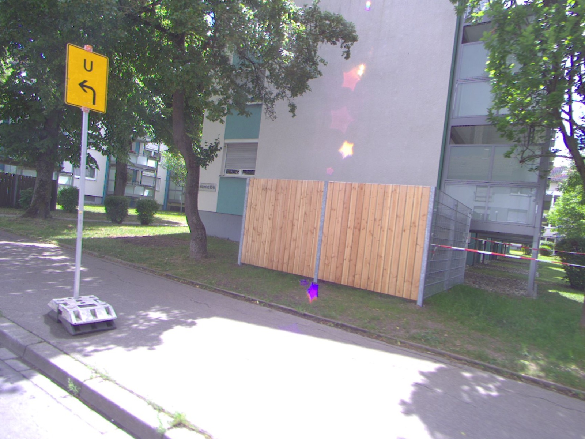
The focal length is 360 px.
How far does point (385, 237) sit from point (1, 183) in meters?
18.9

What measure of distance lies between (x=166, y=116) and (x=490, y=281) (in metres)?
9.66

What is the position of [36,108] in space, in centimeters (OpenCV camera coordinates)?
(-855, -357, 1275)

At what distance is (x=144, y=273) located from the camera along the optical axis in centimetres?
713

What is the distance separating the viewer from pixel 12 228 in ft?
37.2

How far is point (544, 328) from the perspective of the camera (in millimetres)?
4872

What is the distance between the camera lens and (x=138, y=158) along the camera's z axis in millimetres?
33452

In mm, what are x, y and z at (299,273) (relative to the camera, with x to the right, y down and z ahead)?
(164, 1050, 7330)

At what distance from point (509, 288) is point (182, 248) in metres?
9.01

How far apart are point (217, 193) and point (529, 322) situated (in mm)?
11404

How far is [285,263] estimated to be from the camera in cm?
754

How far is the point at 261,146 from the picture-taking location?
1317cm

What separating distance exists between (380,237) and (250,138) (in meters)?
8.46

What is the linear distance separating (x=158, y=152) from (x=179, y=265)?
33238 millimetres

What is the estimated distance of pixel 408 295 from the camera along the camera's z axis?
6.00 m

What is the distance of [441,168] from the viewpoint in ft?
31.4

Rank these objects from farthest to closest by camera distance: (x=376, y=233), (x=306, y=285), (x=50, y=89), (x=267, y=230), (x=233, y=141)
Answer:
(x=233, y=141) > (x=50, y=89) > (x=267, y=230) > (x=306, y=285) > (x=376, y=233)

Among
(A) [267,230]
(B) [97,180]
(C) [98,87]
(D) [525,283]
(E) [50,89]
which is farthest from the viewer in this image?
(B) [97,180]

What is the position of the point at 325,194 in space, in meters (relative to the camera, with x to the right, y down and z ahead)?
(0.65, -0.47, 7.06)

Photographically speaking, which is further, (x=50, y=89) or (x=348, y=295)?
(x=50, y=89)

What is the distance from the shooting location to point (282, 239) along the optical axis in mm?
7652

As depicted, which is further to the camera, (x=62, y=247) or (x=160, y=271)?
(x=62, y=247)

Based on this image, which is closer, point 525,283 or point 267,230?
point 267,230
